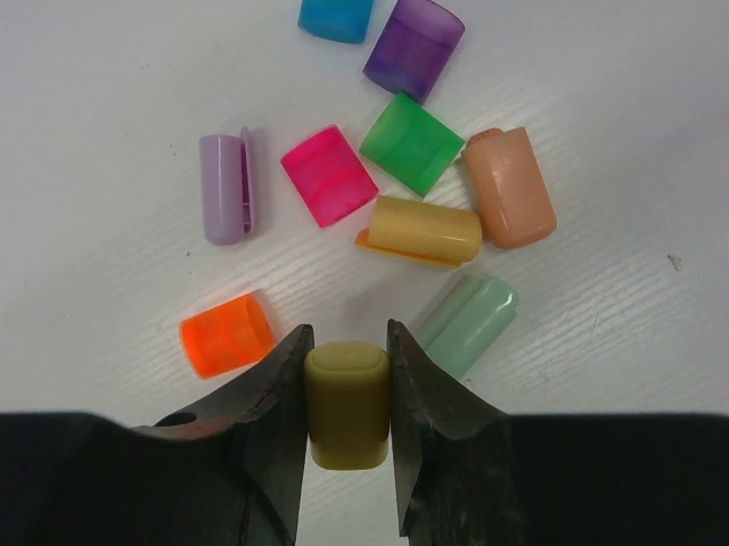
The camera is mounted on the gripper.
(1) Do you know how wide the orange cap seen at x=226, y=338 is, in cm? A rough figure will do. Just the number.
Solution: 3
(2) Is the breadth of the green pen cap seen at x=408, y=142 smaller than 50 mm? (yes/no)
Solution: Yes
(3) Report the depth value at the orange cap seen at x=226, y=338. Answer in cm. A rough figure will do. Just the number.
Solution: 17
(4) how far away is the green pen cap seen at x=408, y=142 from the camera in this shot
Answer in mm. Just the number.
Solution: 161
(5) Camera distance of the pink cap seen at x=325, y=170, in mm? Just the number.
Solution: 166
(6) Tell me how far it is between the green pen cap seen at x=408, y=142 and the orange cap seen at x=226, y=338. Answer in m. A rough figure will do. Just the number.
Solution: 0.10
